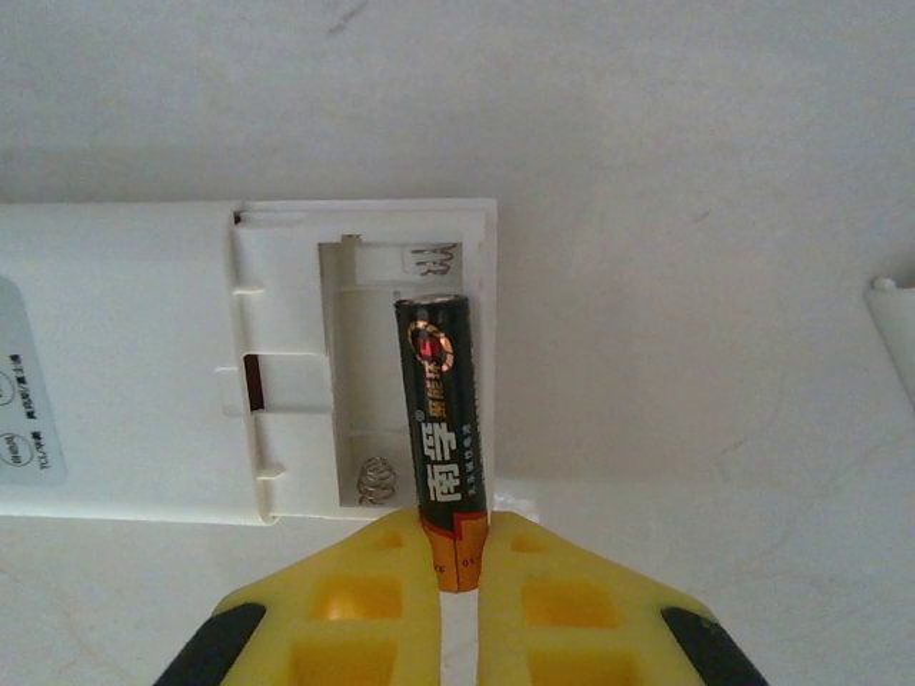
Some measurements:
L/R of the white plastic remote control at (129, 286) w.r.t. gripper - left
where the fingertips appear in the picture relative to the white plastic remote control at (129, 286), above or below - below
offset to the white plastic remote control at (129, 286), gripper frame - left by 49 mm / up by 43 mm / forward by 8 mm
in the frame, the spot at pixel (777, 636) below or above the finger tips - below
